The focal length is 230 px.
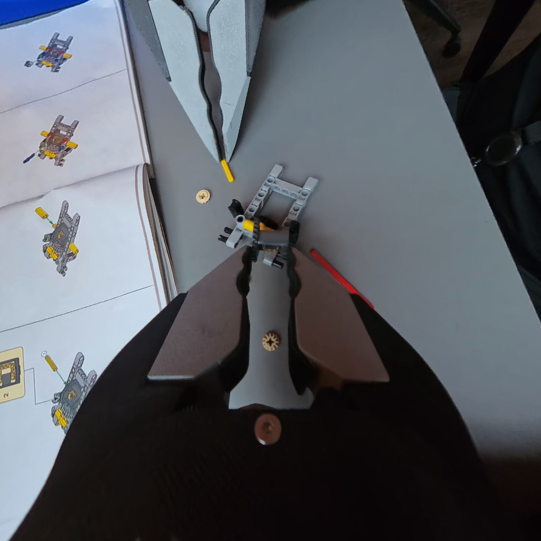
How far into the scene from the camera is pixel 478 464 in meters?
0.048

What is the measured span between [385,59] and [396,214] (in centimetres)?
16.3

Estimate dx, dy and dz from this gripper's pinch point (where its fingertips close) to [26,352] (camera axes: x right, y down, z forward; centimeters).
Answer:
(-19.9, 8.2, 3.3)

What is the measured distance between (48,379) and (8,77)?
0.347 meters

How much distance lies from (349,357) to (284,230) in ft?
0.294

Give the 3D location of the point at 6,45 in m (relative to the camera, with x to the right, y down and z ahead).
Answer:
(-0.322, -0.274, 0.276)

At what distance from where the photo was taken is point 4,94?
0.846 feet

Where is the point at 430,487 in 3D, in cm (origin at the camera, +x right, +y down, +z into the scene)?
(3.0, 4.0, 4.2)

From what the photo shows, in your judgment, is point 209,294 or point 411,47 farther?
point 411,47

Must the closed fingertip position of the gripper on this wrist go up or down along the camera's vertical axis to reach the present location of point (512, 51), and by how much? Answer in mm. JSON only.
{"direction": "up", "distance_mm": 939}

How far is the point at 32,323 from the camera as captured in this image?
0.190 meters

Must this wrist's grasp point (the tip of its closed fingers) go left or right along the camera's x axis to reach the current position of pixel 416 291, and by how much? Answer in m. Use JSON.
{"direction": "right", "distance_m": 0.110}

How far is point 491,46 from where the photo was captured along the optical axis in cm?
38.0

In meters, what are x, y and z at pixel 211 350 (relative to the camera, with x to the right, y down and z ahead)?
(-0.019, 0.025, 0.071)

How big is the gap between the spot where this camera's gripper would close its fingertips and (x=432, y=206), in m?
0.140

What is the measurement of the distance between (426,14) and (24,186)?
1.756m

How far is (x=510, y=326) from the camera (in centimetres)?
15.9

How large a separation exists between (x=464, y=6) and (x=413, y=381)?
185.7 cm

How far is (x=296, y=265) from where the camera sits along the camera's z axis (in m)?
0.113

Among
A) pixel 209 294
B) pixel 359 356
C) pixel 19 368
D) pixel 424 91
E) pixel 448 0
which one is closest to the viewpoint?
pixel 359 356

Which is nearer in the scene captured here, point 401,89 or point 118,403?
point 118,403

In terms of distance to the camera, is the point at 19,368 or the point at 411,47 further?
the point at 411,47

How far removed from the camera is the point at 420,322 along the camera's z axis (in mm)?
165

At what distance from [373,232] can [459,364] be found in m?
0.110

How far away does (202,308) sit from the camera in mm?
87

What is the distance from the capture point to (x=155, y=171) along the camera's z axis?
0.720 ft

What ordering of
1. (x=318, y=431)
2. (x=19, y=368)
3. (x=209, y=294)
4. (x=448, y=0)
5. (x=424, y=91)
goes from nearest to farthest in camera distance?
(x=318, y=431)
(x=209, y=294)
(x=19, y=368)
(x=424, y=91)
(x=448, y=0)
